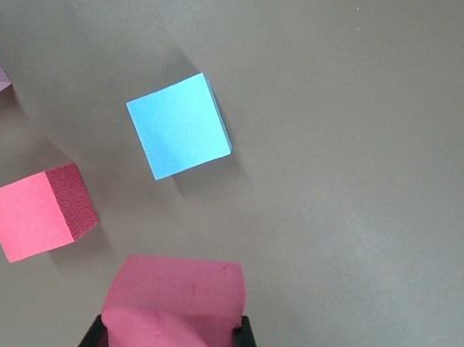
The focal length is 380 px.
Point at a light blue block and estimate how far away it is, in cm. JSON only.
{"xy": [177, 120], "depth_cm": 26.5}
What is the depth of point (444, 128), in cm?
30.6
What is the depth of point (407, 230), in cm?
32.8
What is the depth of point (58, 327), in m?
0.384
